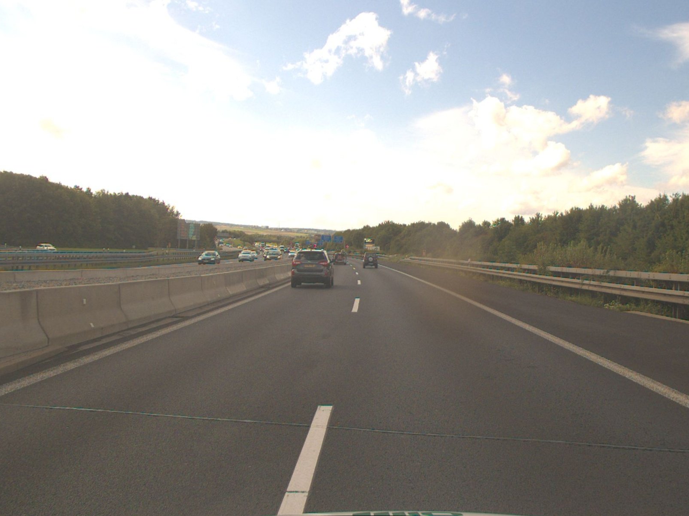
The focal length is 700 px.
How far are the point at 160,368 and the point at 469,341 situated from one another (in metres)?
5.50

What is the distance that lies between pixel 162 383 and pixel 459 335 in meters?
6.68

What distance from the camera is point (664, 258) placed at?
18.6 metres

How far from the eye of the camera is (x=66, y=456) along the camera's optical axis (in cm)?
531

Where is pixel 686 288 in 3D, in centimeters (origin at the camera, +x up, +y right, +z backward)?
(-77, 911, -1817)

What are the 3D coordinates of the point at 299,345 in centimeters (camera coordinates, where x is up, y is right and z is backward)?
(-141, -76, -1182)

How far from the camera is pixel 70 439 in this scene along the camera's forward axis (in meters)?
5.87

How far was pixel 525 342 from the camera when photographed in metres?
12.3

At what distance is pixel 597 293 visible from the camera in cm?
2530

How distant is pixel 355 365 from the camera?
9673 millimetres

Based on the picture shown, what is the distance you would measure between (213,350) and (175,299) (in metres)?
7.53

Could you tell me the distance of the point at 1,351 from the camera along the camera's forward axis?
31.4 feet

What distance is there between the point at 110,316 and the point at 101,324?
0.55 meters

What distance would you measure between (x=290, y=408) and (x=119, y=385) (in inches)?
96.2

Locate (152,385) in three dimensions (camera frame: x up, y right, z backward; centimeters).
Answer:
(-141, -222, -816)

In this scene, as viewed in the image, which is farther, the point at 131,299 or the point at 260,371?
the point at 131,299

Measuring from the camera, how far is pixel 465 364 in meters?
9.73

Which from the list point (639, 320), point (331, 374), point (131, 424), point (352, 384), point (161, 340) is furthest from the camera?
point (639, 320)

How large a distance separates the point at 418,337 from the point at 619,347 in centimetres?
350

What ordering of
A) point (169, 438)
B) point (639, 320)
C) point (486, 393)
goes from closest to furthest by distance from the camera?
1. point (169, 438)
2. point (486, 393)
3. point (639, 320)

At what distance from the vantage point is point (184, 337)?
1284cm

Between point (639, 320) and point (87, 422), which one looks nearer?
point (87, 422)

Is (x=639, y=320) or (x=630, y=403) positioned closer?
(x=630, y=403)
